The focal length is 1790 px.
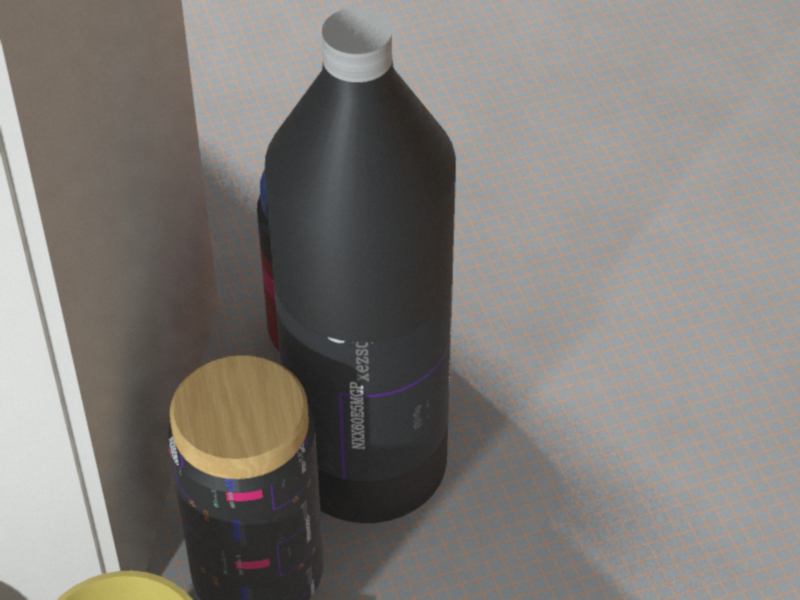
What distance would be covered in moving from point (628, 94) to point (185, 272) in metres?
0.367

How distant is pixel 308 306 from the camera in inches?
33.15

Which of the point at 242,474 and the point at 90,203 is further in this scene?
the point at 242,474

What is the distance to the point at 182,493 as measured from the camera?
33.77 inches

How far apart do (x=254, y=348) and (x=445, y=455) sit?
0.468 ft

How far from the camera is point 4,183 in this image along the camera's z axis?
2.224 feet

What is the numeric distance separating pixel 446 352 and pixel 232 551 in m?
0.146

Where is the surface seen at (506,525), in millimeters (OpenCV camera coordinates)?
(58, 122, 967)

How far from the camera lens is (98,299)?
79.4 centimetres

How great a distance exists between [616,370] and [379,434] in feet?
0.621

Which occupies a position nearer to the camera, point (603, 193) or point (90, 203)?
point (90, 203)

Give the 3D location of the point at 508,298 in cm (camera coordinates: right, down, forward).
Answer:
(6.5, -0.1, 107.2)

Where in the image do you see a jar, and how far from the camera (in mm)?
(247, 481), 831 mm

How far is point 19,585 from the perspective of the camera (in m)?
0.909

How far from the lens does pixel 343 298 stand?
82.7 centimetres

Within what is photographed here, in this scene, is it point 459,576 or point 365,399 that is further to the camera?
point 459,576

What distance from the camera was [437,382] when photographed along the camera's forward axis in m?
0.906

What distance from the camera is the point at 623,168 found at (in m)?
1.143
